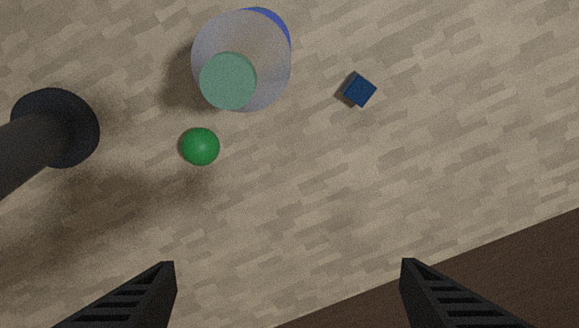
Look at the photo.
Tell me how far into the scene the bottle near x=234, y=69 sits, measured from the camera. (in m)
0.208 metres
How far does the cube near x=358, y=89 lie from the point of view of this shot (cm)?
40.8 centimetres
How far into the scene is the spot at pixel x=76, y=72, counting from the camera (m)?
0.426 metres
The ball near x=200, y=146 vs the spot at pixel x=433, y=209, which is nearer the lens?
the ball near x=200, y=146
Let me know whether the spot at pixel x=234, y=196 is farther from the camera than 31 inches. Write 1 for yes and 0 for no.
0
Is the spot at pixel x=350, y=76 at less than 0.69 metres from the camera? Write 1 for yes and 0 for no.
1
